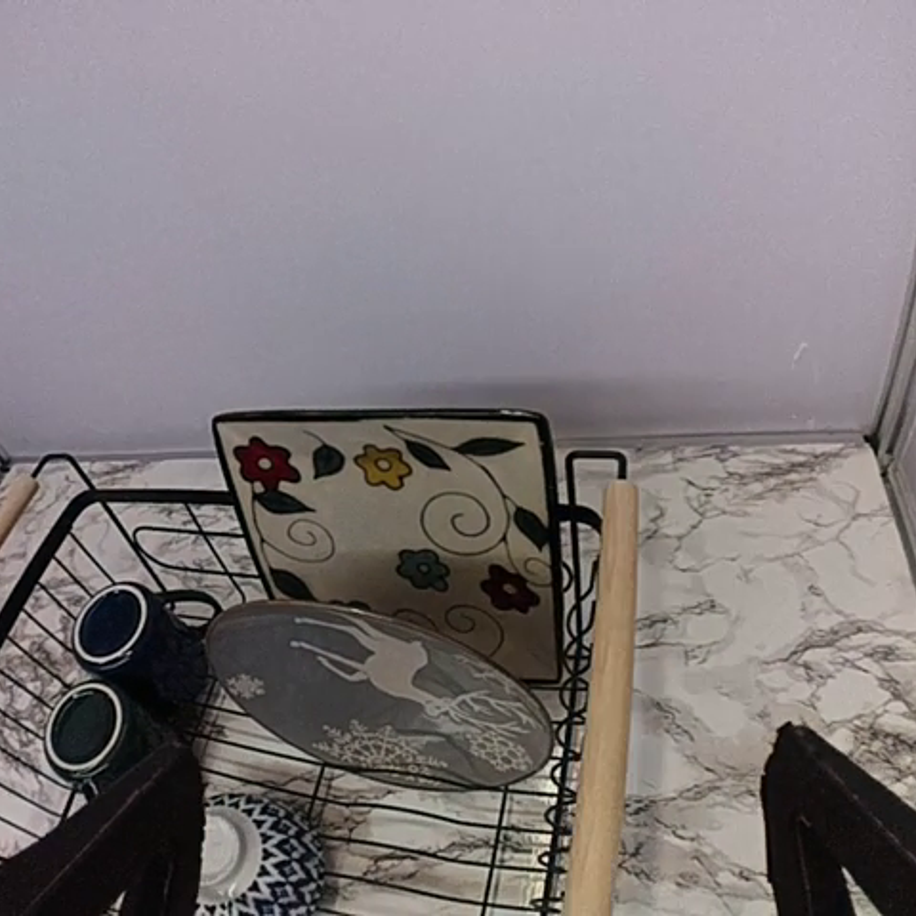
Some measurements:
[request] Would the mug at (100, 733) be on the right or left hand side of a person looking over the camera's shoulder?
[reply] Left
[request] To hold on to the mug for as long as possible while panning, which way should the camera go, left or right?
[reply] Left
